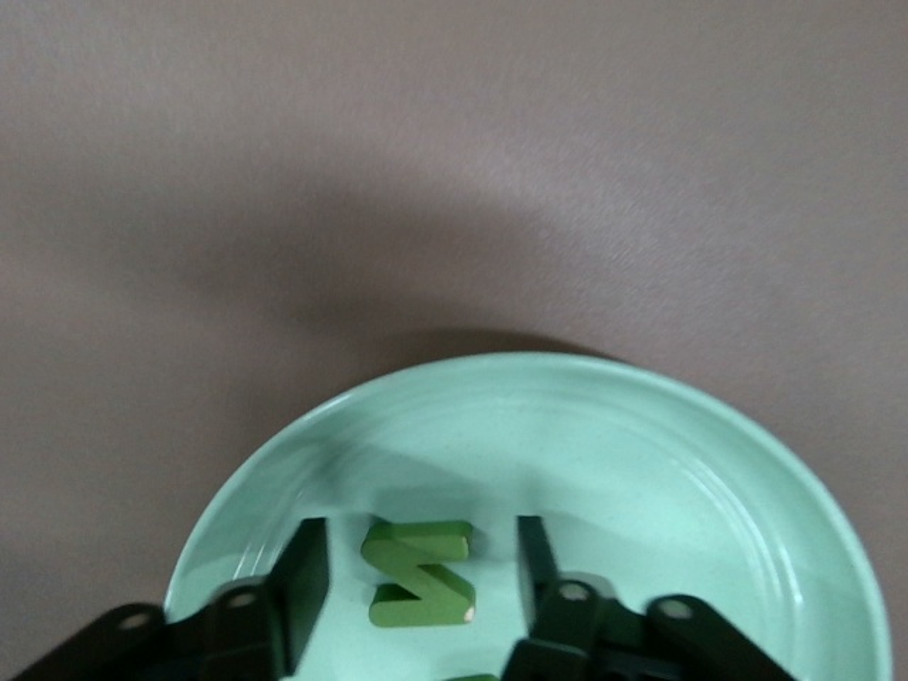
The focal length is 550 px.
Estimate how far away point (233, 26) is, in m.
0.143
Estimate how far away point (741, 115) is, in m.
0.145
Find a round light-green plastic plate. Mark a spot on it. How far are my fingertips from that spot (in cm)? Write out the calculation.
Where the fingertips would meet: at (421, 542), depth ≈ 16.4 cm
Round light-green plastic plate: at (663, 493), depth ≈ 15.8 cm
Ahead = object depth − fingertip depth = 15.8 − 16.4 = -0.6 cm
Right of the fingertips ≈ 7.0 cm
Down from the fingertips ≈ -1.6 cm
Total distance = √(ahead² + right² + down²) = √((-0.6)² + 7.0² + (-1.6)²) = 7.2 cm
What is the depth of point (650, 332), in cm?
15.6
